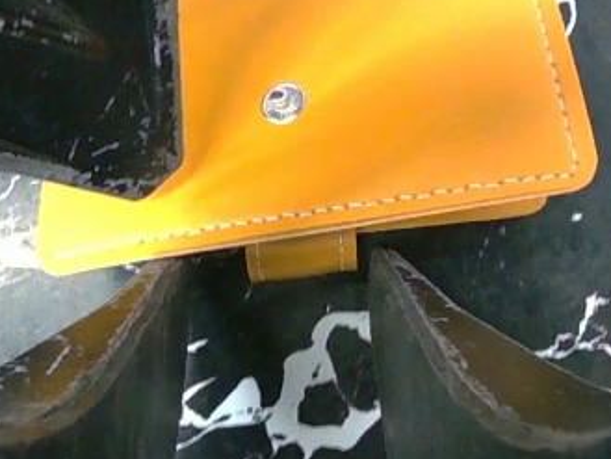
Prompt: Which of the two, the surface at (164, 91) or the surface at (181, 354), is further from the camera? Answer in a sentence.
Response: The surface at (181, 354) is further away.

Prompt: For this image, determine the depth of the surface at (420, 318). (in metres) Tell me briefly.
Response: About 0.105 meters.

Prompt: Which is nearer to the camera, would you say: the surface at (424, 129) or the surface at (4, 404)? Answer in a sentence.
Response: The surface at (4, 404) is the nearer one.

Prompt: How far is the surface at (212, 134) from me, looking through this camera, in metres? Answer in a sentence.
Response: I'd say 0.136 meters.

Prompt: How far off is the surface at (337, 34) from whoever took this picture, in metres? Answer in a sentence.
Response: That's 0.136 meters.

